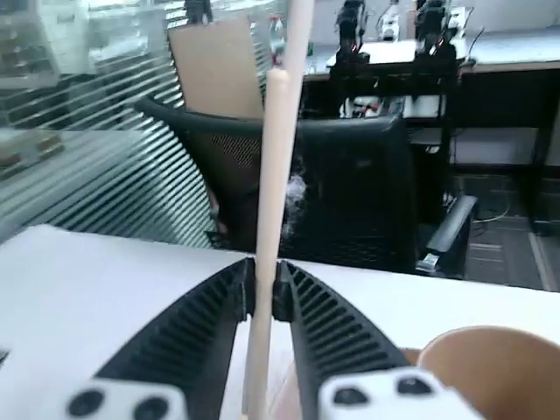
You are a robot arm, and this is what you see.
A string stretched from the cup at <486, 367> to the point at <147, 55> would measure 1040 mm.
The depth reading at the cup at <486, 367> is 237 mm.
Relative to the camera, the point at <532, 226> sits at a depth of 1559 mm.
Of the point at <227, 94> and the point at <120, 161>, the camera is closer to the point at <120, 161>.
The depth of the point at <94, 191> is 940 mm.
